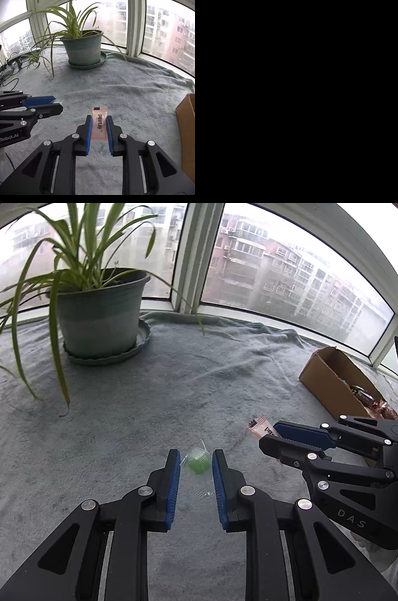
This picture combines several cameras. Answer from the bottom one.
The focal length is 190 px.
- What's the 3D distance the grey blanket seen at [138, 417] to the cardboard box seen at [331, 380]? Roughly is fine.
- About 29 cm, straight-line.
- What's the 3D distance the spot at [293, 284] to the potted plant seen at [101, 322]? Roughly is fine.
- About 46 cm, straight-line.
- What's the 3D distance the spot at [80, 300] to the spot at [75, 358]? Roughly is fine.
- About 9 cm, straight-line.
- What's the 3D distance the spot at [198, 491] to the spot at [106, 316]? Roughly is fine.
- About 22 cm, straight-line.
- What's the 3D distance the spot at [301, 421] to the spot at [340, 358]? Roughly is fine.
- About 25 cm, straight-line.
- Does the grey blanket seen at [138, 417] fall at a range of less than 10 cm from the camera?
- no
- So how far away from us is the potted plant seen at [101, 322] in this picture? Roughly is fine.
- It's about 19 cm away.
